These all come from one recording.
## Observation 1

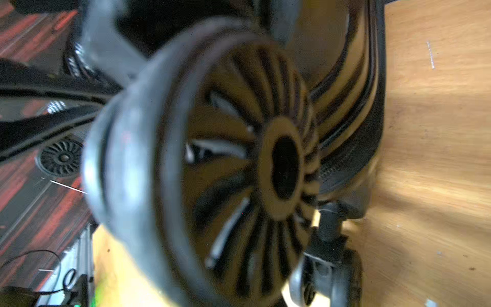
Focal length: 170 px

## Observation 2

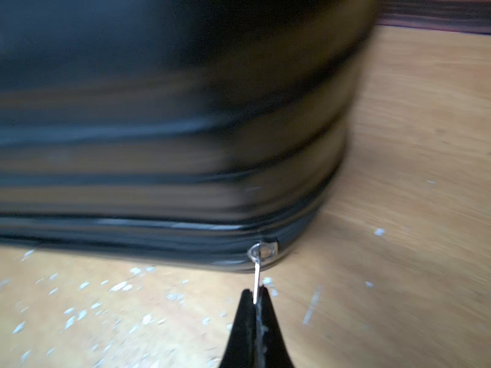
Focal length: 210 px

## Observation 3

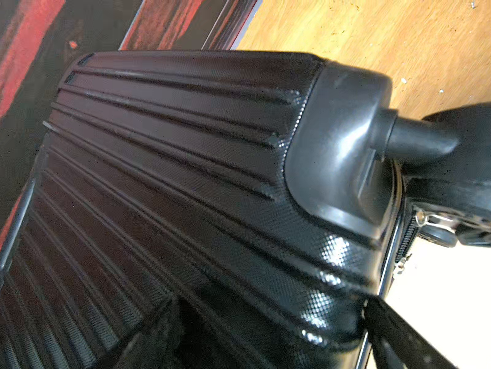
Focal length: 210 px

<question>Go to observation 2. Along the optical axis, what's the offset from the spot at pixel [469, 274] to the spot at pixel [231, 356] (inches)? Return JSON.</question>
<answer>{"value_in": -4.2}</answer>
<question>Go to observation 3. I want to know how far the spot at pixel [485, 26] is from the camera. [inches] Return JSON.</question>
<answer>{"value_in": 8.5}</answer>
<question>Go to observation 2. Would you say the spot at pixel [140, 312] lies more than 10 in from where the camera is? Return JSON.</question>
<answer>{"value": false}</answer>
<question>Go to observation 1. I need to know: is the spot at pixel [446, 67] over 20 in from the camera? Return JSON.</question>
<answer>{"value": false}</answer>
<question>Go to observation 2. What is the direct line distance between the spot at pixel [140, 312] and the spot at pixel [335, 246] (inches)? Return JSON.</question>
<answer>{"value_in": 7.6}</answer>
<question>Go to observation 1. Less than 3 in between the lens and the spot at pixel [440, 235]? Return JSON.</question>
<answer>{"value": false}</answer>
